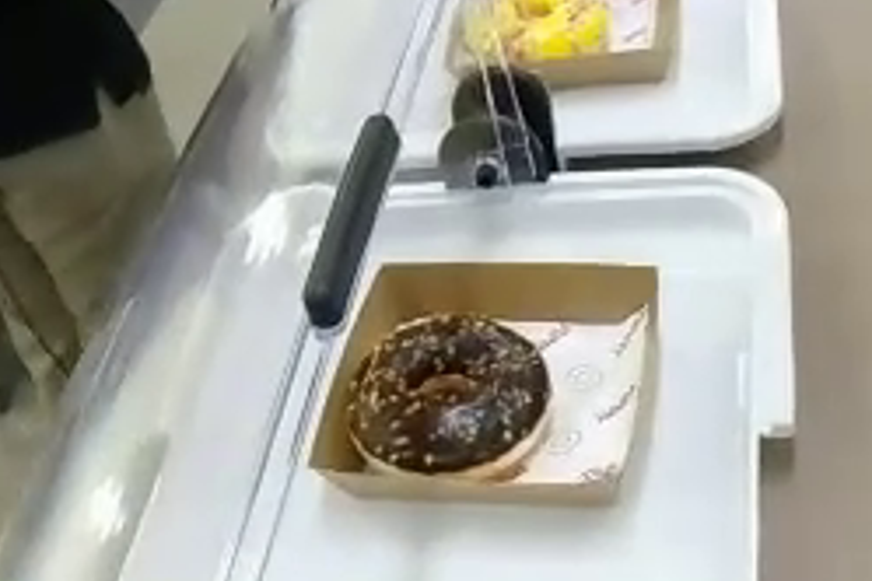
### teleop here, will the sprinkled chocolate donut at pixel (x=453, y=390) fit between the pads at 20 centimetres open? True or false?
true

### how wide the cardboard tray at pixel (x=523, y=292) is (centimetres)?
~14.7 centimetres

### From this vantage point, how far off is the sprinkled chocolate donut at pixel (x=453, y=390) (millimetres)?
~572 millimetres

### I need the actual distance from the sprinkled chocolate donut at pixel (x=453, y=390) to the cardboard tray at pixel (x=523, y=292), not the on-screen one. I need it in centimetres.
~7.4 centimetres

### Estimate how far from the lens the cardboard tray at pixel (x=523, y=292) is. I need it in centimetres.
~62.1 centimetres

